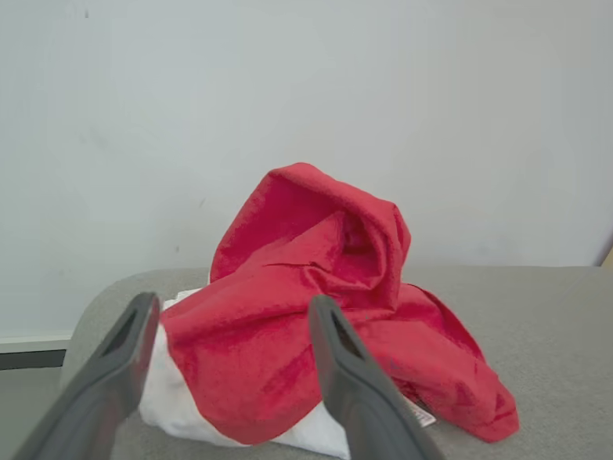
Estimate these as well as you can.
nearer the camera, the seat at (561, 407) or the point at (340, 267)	the point at (340, 267)
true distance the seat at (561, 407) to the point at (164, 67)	0.596m
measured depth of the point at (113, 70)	0.523m
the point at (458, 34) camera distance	0.730m
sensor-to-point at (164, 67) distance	0.551m
